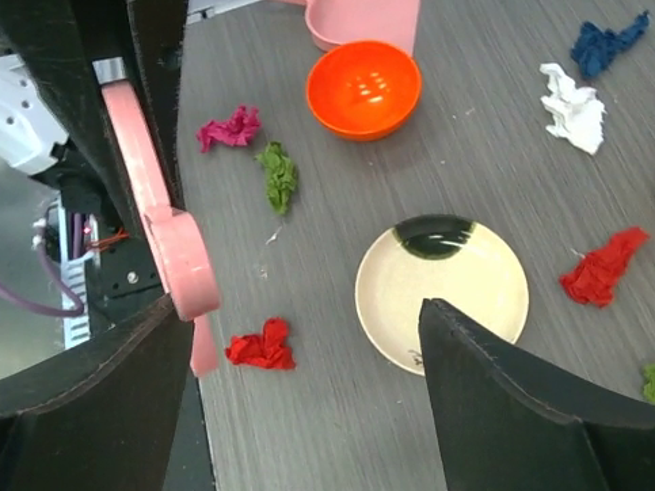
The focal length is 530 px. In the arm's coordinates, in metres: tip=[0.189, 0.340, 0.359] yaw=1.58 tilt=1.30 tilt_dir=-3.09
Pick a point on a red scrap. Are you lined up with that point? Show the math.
Red scrap: at (591, 282)
Going straight down, the gripper lands at: (365, 418)
Gap right in the image ≈ 0.199 m
Gap up in the image ≈ 0.107 m
Image right, in the arm's axes = (cos(yaw), sin(yaw)) = (cos(1.58), sin(1.58)) = (-0.009, 1.000)
Image up, in the arm's axes = (-sin(yaw), cos(yaw)) = (-1.000, -0.009)
Move = gap right * image right + gap up * image up = 0.199 * (-0.009, 1.000) + 0.107 * (-1.000, -0.009) = (-0.109, 0.198) m
Target = tip + move = (0.189, 0.340) + (-0.109, 0.198) = (0.080, 0.538) m
Distance to move = sqrt((-0.109)^2 + 0.198^2) = 0.226 m
Lined up (within 0.02 m)? 0.226 >= 0.02, so no
